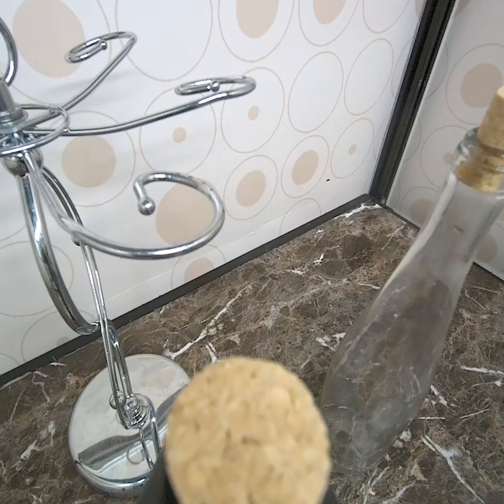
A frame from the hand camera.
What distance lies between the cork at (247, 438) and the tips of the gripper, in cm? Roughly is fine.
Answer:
4 centimeters
